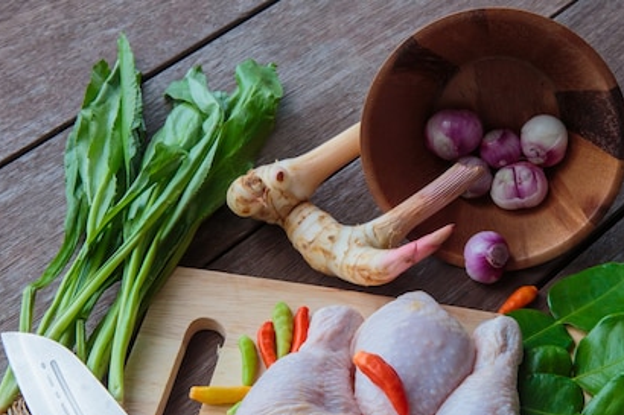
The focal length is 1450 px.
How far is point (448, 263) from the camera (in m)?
0.926
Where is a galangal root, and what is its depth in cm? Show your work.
Location: (327, 233)
Edge pixels: (227, 193), (449, 233)
Span in pixels = √((449 − 227)² + (233 − 193)²) = 226 px
Physical span ≈ 14.1 cm
Depth = focal length × physical span ÷ span in pixels = 1450 × 14.1 ÷ 226 = 90.5 cm
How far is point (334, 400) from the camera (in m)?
0.820
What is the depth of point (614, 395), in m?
0.825
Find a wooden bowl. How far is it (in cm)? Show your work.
Location: (501, 98)
Edge pixels: (376, 76), (623, 174)
Span in pixels = √((623 − 376)² + (174 − 76)²) = 266 px
Physical span ≈ 16.5 cm
Depth = focal length × physical span ÷ span in pixels = 1450 × 16.5 ÷ 266 = 89.9 cm
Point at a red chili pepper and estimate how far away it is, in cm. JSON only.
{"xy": [384, 380], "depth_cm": 81.1}
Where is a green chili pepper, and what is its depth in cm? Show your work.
Location: (283, 327)
Edge pixels: (282, 301), (283, 354)
Span in pixels = √((283 − 282)² + (354 − 301)²) = 53 px
Physical span ≈ 3.2 cm
Depth = focal length × physical span ÷ span in pixels = 1450 × 3.2 ÷ 53 = 87.5 cm
